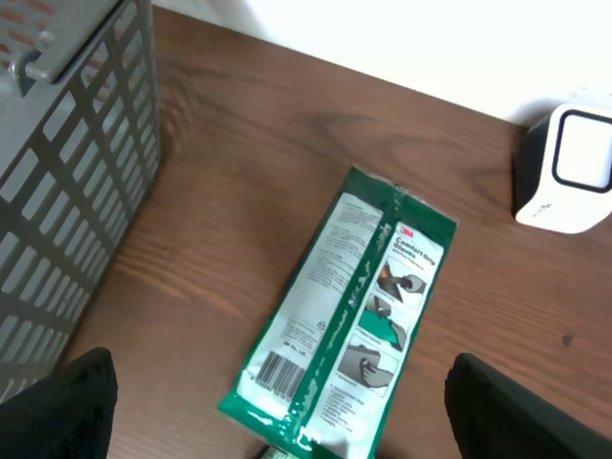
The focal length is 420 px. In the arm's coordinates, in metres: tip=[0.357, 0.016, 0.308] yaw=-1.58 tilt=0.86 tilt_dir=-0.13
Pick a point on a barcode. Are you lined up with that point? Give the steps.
Barcode: at (279, 375)
Going straight down, the gripper lands at: (235, 396)
Error right in the image ≈ 0.038 m
Error up in the image ≈ 0.017 m
Image right, in the arm's axes = (cos(yaw), sin(yaw)) = (cos(-1.58), sin(-1.58)) = (-0.009, -1.000)
Image up, in the arm's axes = (-sin(yaw), cos(yaw)) = (1.000, -0.009)
Move = error right × image right + error up × image up = 0.038 × (-0.009, -1.000) + 0.017 × (1.000, -0.009) = (0.017, -0.038) m
Goal = tip + move = (0.357, 0.016) + (0.017, -0.038) = (0.374, -0.022) m
Length of the move = √(0.017² + (-0.038)²) = 0.042 m
Lined up (within 0.02 m)? 0.042 ≥ 0.02, so no
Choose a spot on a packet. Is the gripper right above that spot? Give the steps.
Packet: at (309, 397)
Going straight down, the gripper lands at: (235, 396)
Error right in the image ≈ 0.064 m
Error up in the image ≈ 0.000 m
Image right, in the arm's axes = (cos(yaw), sin(yaw)) = (cos(-1.58), sin(-1.58)) = (-0.009, -1.000)
Image up, in the arm's axes = (-sin(yaw), cos(yaw)) = (1.000, -0.009)
Move = error right × image right + error up × image up = 0.064 × (-0.009, -1.000) + 0.000 × (1.000, -0.009) = (-0.001, -0.064) m
Goal = tip + move = (0.357, 0.016) + (-0.001, -0.064) = (0.356, -0.048) m
Length of the move = √((-0.001)² + (-0.064)²) = 0.064 m
Lined up (within 0.02 m)? 0.064 ≥ 0.02, so no
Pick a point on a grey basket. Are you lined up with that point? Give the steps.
Grey basket: at (8, 231)
Going straight down, the gripper lands at: (235, 396)
Error right in the image ≈ -0.121 m
Error up in the image ≈ 0.069 m
Image right, in the arm's axes = (cos(yaw), sin(yaw)) = (cos(-1.58), sin(-1.58)) = (-0.009, -1.000)
Image up, in the arm's axes = (-sin(yaw), cos(yaw)) = (1.000, -0.009)
Move = error right × image right + error up × image up = -0.121 × (-0.009, -1.000) + 0.069 × (1.000, -0.009) = (0.070, 0.120) m
Goal = tip + move = (0.357, 0.016) + (0.070, 0.120) = (0.427, 0.136) m
Length of the move = √(0.070² + 0.120²) = 0.139 m
Lined up (within 0.02 m)? 0.139 ≥ 0.02, so no
